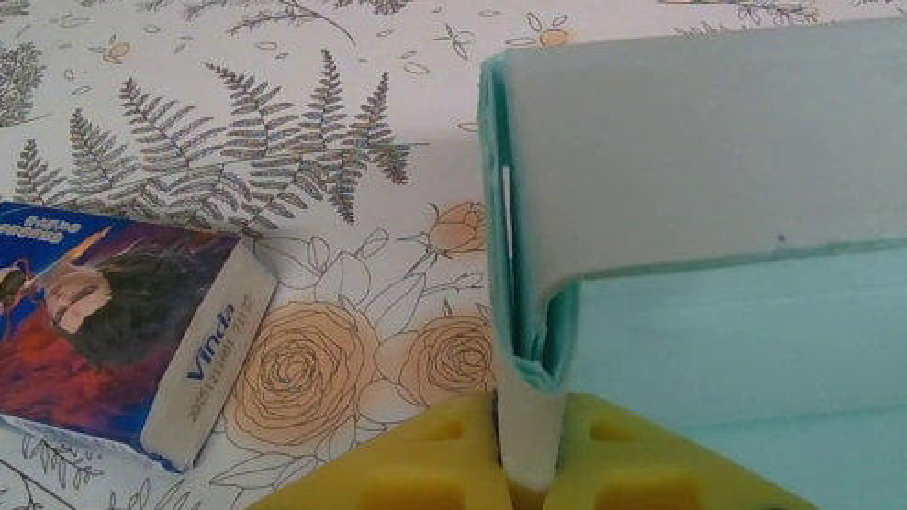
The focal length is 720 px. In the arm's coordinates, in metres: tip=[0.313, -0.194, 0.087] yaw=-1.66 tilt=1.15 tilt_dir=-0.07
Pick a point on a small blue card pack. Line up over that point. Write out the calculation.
Small blue card pack: at (76, 327)
Going straight down, the gripper lands at: (526, 435)
Gap right in the picture ≈ -0.105 m
Gap up in the picture ≈ 0.045 m
Picture right, in the arm's axes = (cos(yaw), sin(yaw)) = (cos(-1.66), sin(-1.66)) = (-0.089, -0.996)
Picture up, in the arm's axes = (-sin(yaw), cos(yaw)) = (0.996, -0.089)
Move = gap right × picture right + gap up × picture up = -0.105 × (-0.089, -0.996) + 0.045 × (0.996, -0.089) = (0.054, 0.101) m
Goal = tip + move = (0.313, -0.194) + (0.054, 0.101) = (0.367, -0.093) m
Length of the move = √(0.054² + 0.101²) = 0.115 m
Lined up to begin with (within 0.02 m)? 0.115 ≥ 0.02, so no
